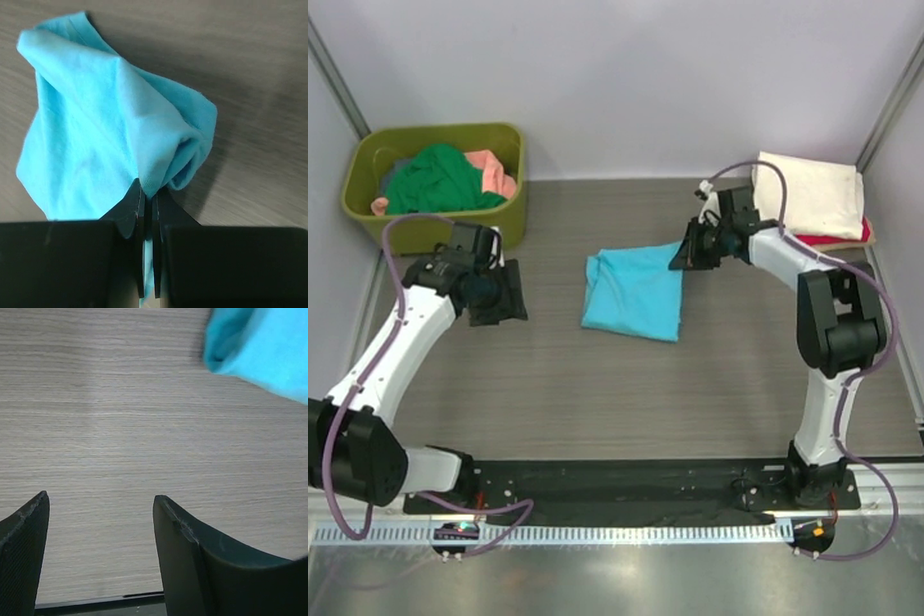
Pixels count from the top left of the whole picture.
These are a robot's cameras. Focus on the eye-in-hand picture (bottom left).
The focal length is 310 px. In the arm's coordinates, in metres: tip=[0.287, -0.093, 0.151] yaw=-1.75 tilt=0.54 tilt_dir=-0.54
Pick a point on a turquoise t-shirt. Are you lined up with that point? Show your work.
Turquoise t-shirt: at (299, 340)
Going straight down, the gripper lands at: (72, 425)
Offset right in the image ≈ 0.188 m
Offset up in the image ≈ 0.072 m
Image right, in the arm's axes = (cos(yaw), sin(yaw)) = (cos(-1.75), sin(-1.75)) = (-0.178, -0.984)
Image up, in the arm's axes = (-sin(yaw), cos(yaw)) = (0.984, -0.178)
Move = offset right × image right + offset up × image up = 0.188 × (-0.178, -0.984) + 0.072 × (0.984, -0.178) = (0.037, -0.198) m
New position = tip + move = (0.287, -0.093) + (0.037, -0.198) = (0.324, -0.291) m
Length of the move = √(0.037² + (-0.198)²) = 0.201 m
Lined up (within 0.02 m)? 0.201 ≥ 0.02, so no
